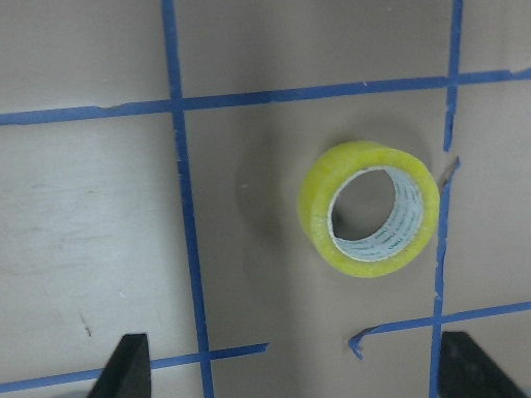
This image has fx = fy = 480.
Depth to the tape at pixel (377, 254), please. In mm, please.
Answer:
415 mm
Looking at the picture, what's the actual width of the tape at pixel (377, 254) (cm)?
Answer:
10.9 cm
